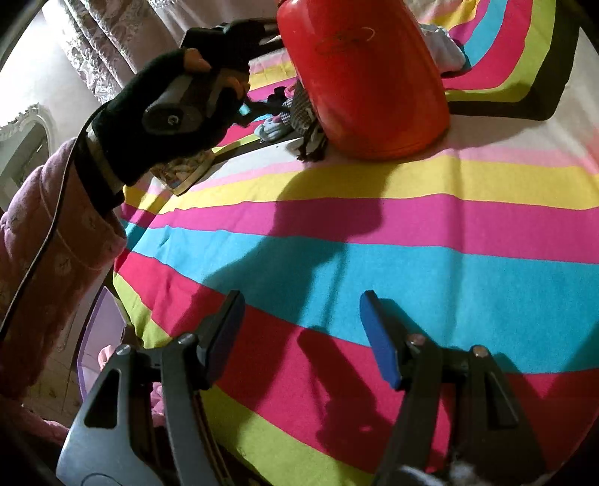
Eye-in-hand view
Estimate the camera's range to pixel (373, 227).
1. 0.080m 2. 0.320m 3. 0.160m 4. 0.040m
3
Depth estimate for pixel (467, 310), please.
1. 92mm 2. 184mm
1
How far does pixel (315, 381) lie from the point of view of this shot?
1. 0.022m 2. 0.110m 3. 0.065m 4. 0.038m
2
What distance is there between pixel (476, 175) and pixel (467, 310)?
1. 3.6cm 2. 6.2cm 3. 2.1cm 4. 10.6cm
4
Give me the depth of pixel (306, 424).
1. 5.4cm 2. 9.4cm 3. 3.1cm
2
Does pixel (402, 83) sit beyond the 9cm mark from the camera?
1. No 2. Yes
2
